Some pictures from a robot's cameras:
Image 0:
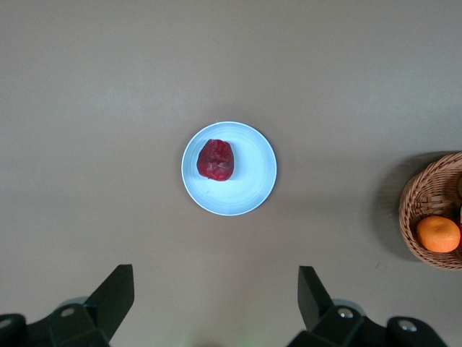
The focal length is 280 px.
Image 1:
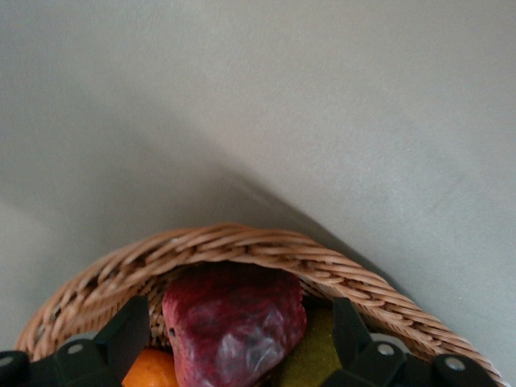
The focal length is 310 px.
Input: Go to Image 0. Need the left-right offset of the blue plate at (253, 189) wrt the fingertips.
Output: Looks like 0.054 metres right.
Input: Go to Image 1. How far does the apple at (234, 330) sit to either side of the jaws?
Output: Roughly 0.003 metres left.
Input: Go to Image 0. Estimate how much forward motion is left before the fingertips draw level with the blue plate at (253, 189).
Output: Looks like 0.443 metres.
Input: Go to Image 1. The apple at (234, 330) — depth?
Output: The depth is 0.157 metres.
